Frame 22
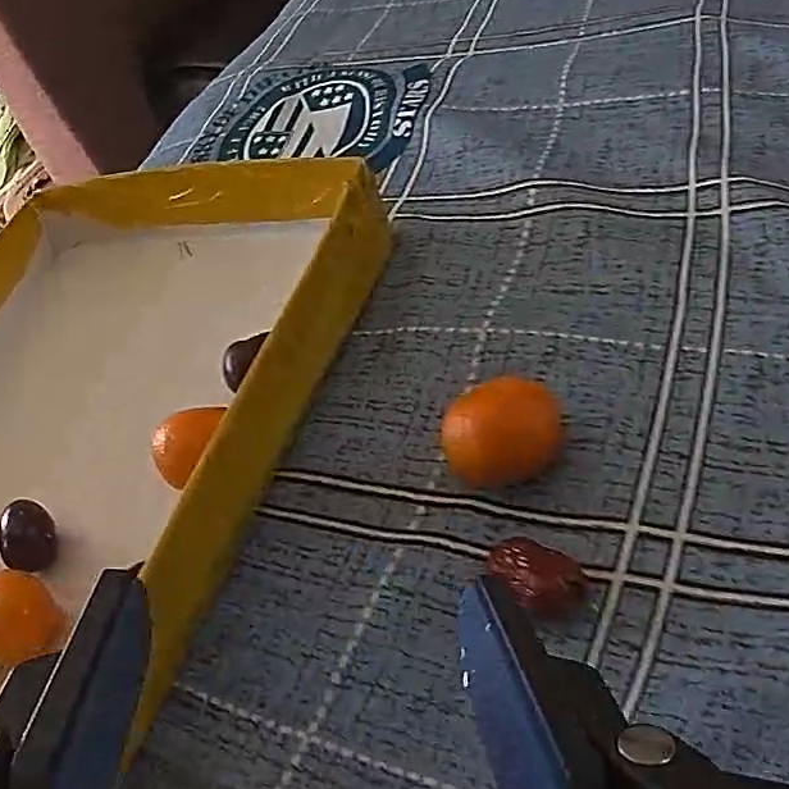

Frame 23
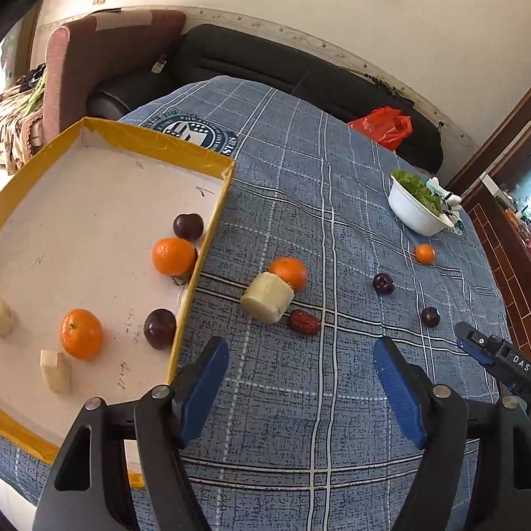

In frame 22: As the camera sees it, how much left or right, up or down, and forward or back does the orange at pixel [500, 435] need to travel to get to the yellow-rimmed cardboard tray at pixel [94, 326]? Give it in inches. left: 6.5, up: 1.8, forward: 6.7
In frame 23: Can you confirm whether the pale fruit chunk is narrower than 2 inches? yep
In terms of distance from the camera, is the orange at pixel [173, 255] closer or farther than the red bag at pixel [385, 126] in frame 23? closer
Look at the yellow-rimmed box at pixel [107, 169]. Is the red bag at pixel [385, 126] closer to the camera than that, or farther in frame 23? farther
